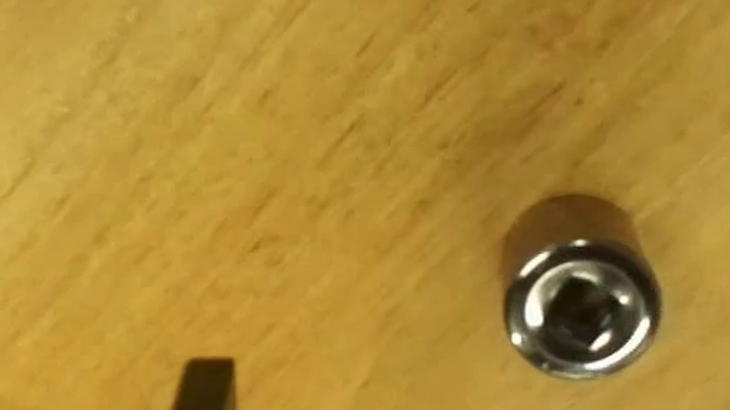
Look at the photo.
The 3D distance between the spot at (486, 195) and the spot at (58, 176) comes to 9 centimetres.
The silver cylinder located at (581, 290) has a depth from the camera of 18 centimetres.
Relative to the camera, the spot at (58, 176) sits at a depth of 21 centimetres.
In this image, the depth of the spot at (686, 175) is roughly 20 centimetres.
Relative to the camera, the spot at (161, 92) sits at a depth of 21 centimetres.
